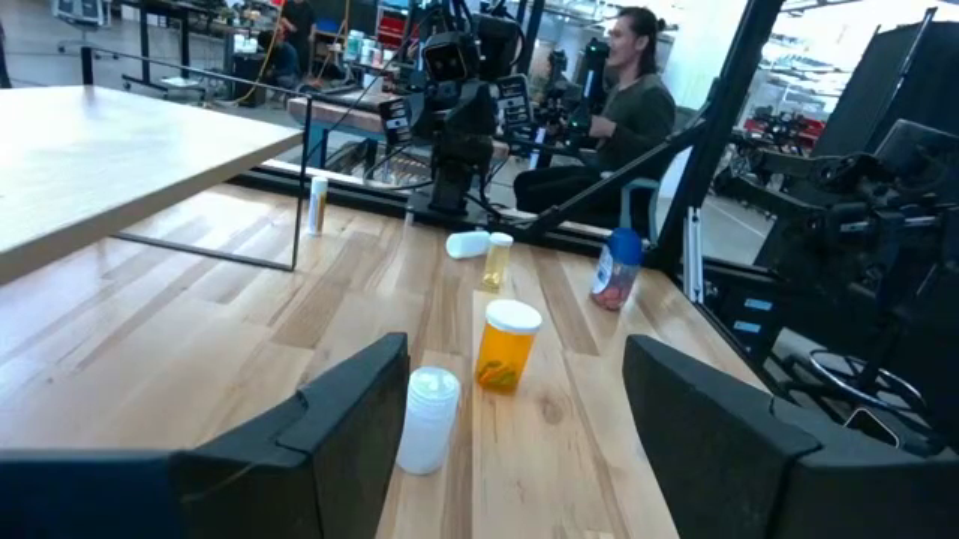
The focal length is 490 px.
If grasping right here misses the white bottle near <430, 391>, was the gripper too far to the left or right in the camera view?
right
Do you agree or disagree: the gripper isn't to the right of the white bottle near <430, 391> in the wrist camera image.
disagree
